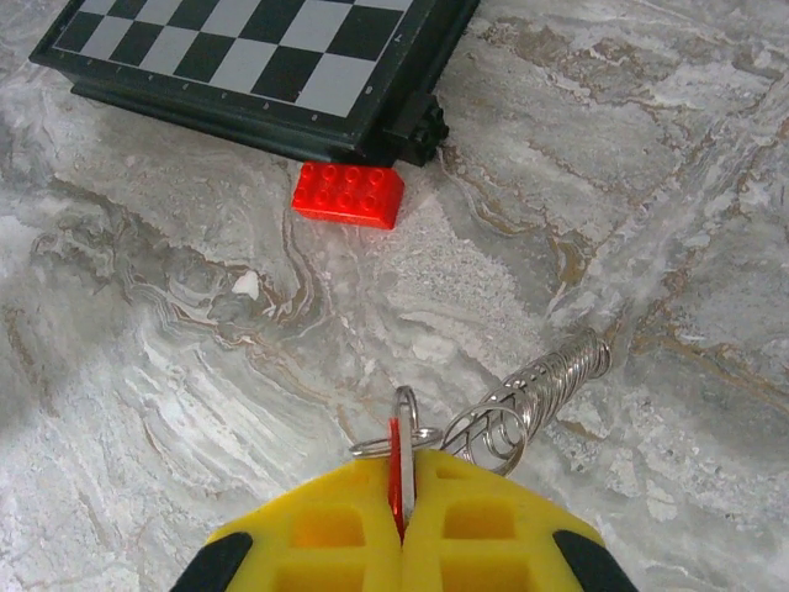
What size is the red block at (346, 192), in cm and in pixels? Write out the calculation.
Physical size ≈ 6.6 cm
Opposite edges: (297, 186), (401, 200)
Apparent size = √((401 − 297)² + (200 − 186)²) = 105 px
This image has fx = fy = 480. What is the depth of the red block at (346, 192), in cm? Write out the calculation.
Depth = focal length × physical size ÷ apparent size = 480 × 6.6 ÷ 105 = 30.2 cm
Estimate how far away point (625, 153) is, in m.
0.263
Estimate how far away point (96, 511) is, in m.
0.294
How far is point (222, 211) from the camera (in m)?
0.342
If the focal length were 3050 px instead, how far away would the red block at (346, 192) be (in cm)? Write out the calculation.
Depth = focal length × physical size ÷ apparent size = 3050 × 6.6 ÷ 105 = 191.7 cm
